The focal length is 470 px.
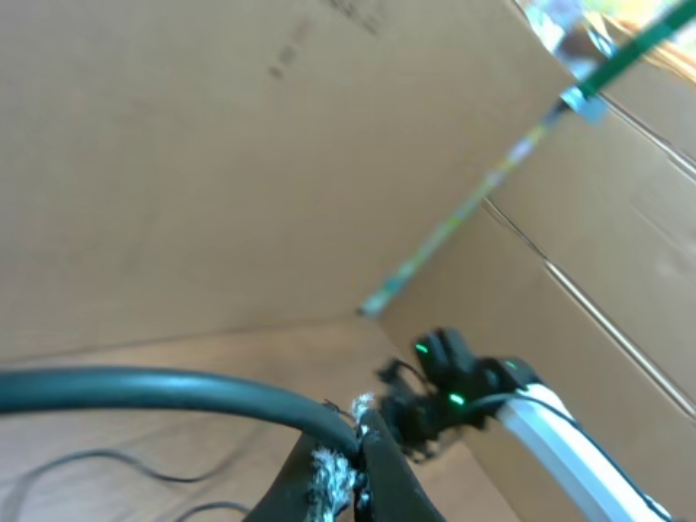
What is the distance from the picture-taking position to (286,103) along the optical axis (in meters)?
0.596

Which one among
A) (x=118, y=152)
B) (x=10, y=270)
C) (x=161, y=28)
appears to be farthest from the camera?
(x=10, y=270)

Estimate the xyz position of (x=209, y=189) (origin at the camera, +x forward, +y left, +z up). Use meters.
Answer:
(0.634, 0.186, 0.096)

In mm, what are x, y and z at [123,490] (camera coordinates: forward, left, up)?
(623, 297, -305)

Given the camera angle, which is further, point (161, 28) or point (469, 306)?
point (469, 306)

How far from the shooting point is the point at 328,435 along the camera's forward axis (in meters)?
0.076

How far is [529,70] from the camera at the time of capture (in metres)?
0.852

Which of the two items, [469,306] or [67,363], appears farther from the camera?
[469,306]

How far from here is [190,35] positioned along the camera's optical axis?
1.528 ft

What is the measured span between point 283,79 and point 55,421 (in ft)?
1.787

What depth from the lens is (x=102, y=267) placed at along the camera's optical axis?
2.062 feet

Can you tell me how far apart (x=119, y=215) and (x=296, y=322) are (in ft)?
1.869

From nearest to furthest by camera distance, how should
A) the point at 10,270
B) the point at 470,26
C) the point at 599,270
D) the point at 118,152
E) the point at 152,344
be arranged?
the point at 118,152
the point at 10,270
the point at 470,26
the point at 152,344
the point at 599,270

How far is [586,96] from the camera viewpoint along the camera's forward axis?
0.937m

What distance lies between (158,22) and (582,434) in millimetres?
610

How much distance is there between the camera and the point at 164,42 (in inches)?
17.99

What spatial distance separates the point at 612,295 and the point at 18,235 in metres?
0.992

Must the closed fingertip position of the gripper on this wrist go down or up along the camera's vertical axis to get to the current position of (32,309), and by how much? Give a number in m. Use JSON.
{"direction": "down", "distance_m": 0.029}

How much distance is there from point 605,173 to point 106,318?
3.124 ft

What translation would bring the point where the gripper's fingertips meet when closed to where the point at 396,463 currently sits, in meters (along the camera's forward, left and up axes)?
(-0.027, -0.007, 0.005)

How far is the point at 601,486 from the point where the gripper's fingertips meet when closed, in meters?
0.494

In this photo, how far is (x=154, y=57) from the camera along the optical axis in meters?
0.462

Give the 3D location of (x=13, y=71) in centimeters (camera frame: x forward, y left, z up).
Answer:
(40.6, 28.8, 16.3)

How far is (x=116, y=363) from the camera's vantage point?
2.471 ft

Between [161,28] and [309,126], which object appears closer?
[161,28]

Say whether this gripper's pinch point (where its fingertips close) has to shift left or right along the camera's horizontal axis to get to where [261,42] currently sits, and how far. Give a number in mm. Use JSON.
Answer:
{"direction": "left", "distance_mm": 94}

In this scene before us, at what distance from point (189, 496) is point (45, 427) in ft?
0.702
